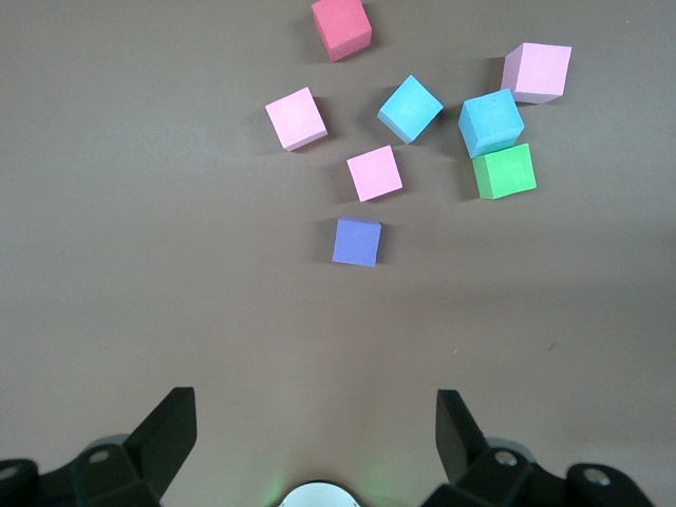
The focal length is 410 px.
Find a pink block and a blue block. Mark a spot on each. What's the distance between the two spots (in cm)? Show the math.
Pink block: pixel (294, 113), depth ≈ 54.6 cm
Blue block: pixel (491, 124), depth ≈ 53.9 cm
Gap in the image plane ≈ 26.2 cm
Depth gap = 54.6 − 53.9 = 0.7 cm
Straight-line distance = √(gap in the image plane² + depth gap²) = √(26.2² + 0.7²) = 26.2 cm
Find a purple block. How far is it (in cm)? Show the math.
Pixel: (536, 68)
Opposite edges: (504, 69), (565, 76)
Span in pixels = √((565 − 504)² + (76 − 69)²) = 61 px
Actual span ≈ 8.0 cm
Depth = focal length × actual span / span in pixels = 410 × 8.0 / 61 = 53.8 cm
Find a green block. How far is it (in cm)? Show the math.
Pixel: (503, 171)
Opposite edges: (477, 179), (531, 166)
Span in pixels = √((531 − 477)² + (179 − 166)²) = 56 px
Actual span ≈ 7.3 cm
Depth = focal length × actual span / span in pixels = 410 × 7.3 / 56 = 53.4 cm
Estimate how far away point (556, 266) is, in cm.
63.6
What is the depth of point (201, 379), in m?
0.687
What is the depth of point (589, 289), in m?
0.641
